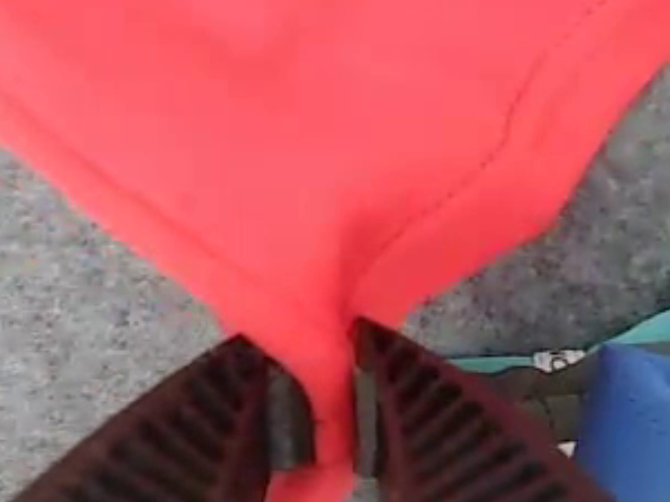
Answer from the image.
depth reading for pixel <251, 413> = 4.5 inches
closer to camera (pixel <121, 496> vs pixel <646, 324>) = pixel <121, 496>
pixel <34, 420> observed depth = 7.7 inches
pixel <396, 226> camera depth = 6.0 inches
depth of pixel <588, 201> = 7.4 inches
